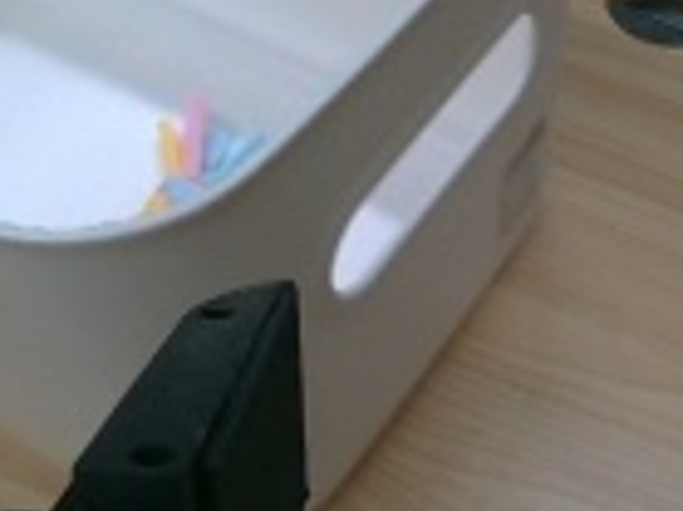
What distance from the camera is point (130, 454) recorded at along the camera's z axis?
75mm

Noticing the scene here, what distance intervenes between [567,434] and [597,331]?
0.121ft

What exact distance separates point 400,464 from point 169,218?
0.153m

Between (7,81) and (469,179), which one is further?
(7,81)

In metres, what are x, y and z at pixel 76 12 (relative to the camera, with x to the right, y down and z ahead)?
(-0.096, -0.089, 0.417)

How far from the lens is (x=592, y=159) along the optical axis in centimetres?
36.0

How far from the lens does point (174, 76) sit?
394 mm

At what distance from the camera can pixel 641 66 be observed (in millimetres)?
384

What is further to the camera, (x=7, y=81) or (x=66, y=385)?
(x=7, y=81)

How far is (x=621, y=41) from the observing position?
392 millimetres

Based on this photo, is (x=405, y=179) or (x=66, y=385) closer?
(x=66, y=385)

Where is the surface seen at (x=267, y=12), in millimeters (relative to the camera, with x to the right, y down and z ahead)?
(-24, -85, 388)

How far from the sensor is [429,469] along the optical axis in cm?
29.8

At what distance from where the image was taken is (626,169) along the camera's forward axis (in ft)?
1.167

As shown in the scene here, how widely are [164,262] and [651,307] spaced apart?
0.192 metres

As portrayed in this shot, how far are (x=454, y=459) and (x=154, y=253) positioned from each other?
152mm

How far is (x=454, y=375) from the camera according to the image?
1.036ft

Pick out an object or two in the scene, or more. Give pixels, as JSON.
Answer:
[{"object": "slot handle", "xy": [429, 149]}]
